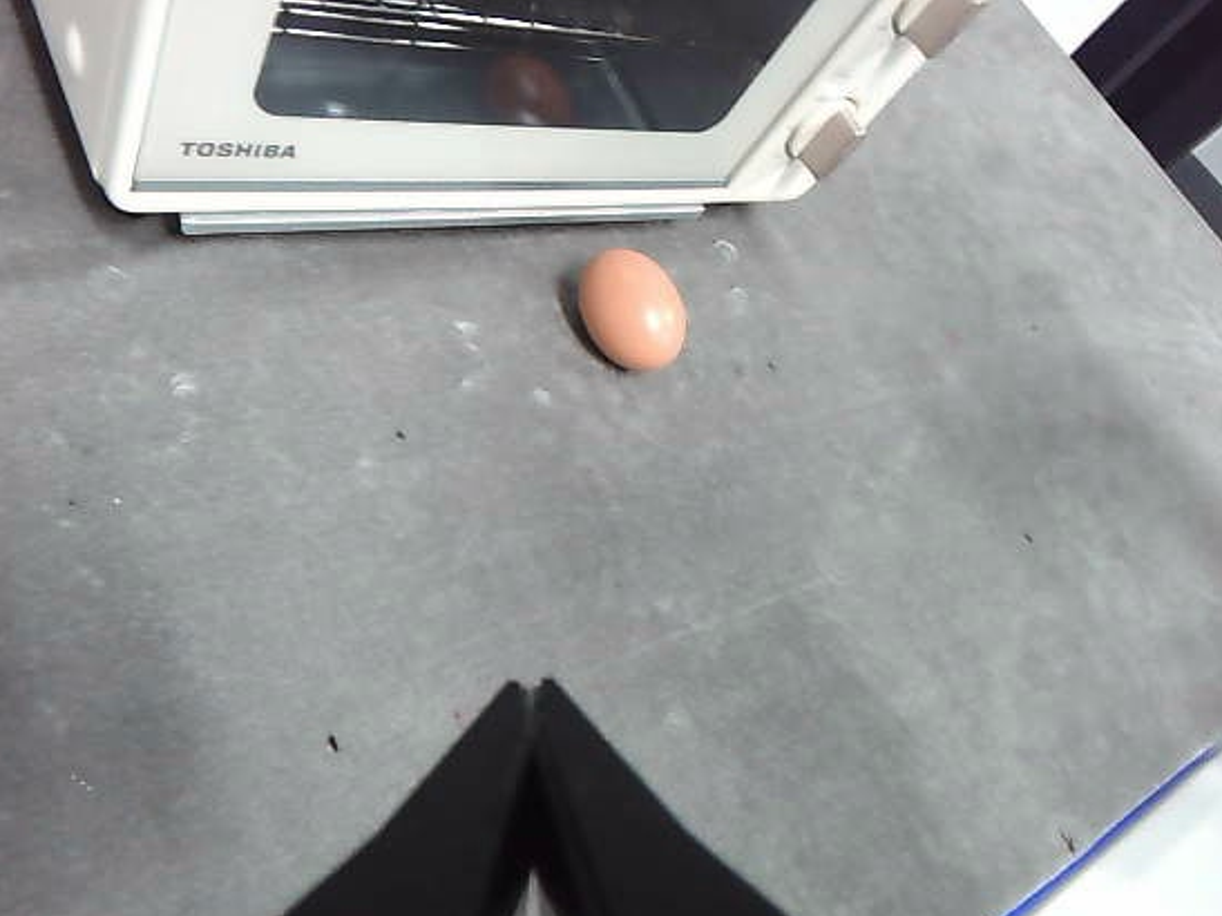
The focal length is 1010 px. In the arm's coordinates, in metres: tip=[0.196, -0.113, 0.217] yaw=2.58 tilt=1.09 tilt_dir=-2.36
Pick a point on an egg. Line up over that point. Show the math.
Egg: pixel (633, 307)
Where the gripper would land: below the image
Offset right in the image ≈ 0.114 m
Offset up in the image ≈ 0.281 m
Image right, in the arm's axes = (cos(yaw), sin(yaw)) = (cos(2.58), sin(2.58)) = (-0.846, 0.533)
Image up, in the arm's axes = (-sin(yaw), cos(yaw)) = (-0.533, -0.846)
Move = offset right × image right + offset up × image up = 0.114 × (-0.846, 0.533) + 0.281 × (-0.533, -0.846) = (-0.246, -0.177) m
Target = tip + move = (0.196, -0.113) + (-0.246, -0.177) = (-0.050, -0.290) m
Length of the move = √((-0.246)² + (-0.177)²) = 0.303 m
Lined up already (within 0.02 m)? 0.303 ≥ 0.02, so no
